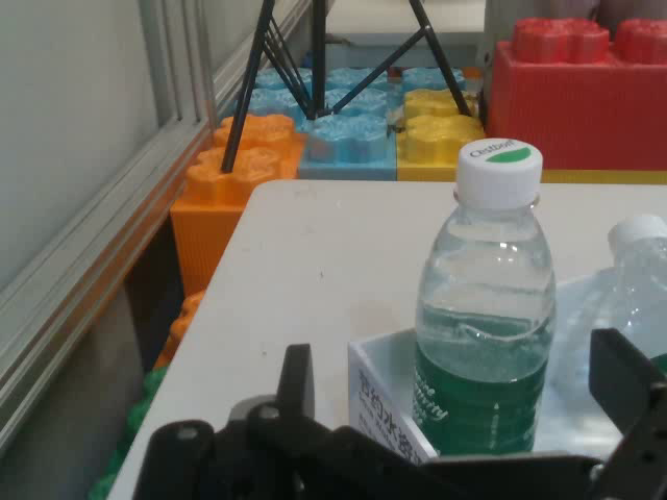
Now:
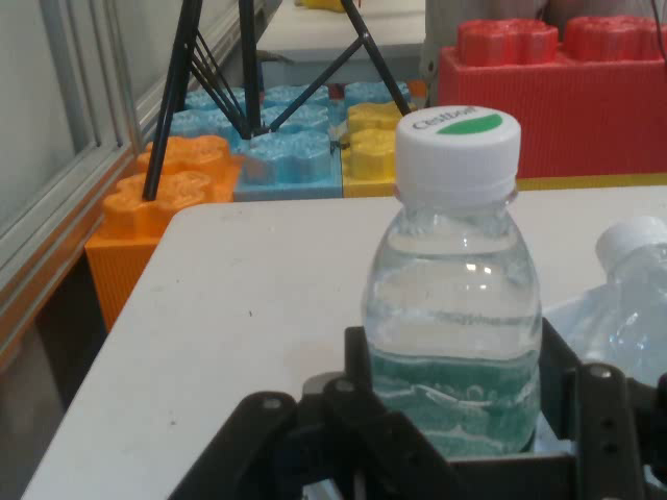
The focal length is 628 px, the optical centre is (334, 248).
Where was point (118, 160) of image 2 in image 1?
[197, 134]
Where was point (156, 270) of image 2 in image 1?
[242, 234]
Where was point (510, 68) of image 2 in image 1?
[561, 66]
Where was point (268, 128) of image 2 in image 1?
[331, 110]
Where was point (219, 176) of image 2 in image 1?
[285, 153]
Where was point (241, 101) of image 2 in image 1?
[306, 82]
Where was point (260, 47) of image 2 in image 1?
[327, 31]
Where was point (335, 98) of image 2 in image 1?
[392, 80]
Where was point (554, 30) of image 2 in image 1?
[606, 33]
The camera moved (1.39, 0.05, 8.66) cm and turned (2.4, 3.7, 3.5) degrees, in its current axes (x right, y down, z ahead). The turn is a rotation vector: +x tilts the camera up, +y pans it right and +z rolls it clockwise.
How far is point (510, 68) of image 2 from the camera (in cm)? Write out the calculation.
Same point in image 1: (561, 66)
Lens distortion: small
Without the rotation = (561, 66) rotated by (-2.4, -3.7, -3.5) degrees = (504, 86)
Shift in y = 86 - 68 = 18 px
Pixels from centre = 86 - 248 = -162 px
Depth = (focal length * move down - pixels from centre * move ahead) / shift = (628 * 0.05 - (-162) * 8.66) / 18 = (31.4 - (-1402.92)) / 18 = 1434.32 / 18 = 79.7 cm
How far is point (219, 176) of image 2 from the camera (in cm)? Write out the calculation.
Same point in image 1: (285, 153)
Lens distortion: small
Without the rotation = (285, 153) rotated by (-2.4, -3.7, -3.5) degrees = (239, 184)
Shift in x = 239 - 219 = 20 px
Pixels from centre = 239 - 334 = -95 px
Depth = (focal length * move right - pixels from centre * move ahead) / shift = (628 * 1.39 - (-95) * 8.66) / 20 = (872.92 - (-822.7)) / 20 = 1695.62 / 20 = 84.8 cm
